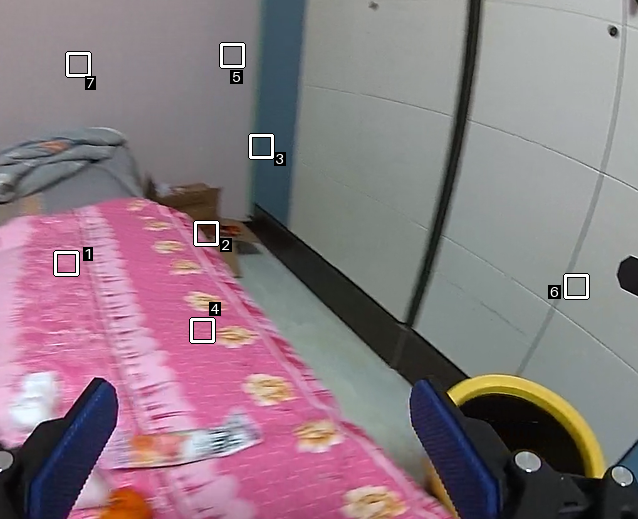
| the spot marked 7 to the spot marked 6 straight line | 181.9 centimeters |
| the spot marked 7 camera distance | 120.4 centimeters |
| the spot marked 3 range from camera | 175.2 centimeters |
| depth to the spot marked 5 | 155.8 centimeters |
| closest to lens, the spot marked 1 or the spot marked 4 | the spot marked 4 |
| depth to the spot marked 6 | 69.1 centimeters |
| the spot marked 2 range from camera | 159.2 centimeters |
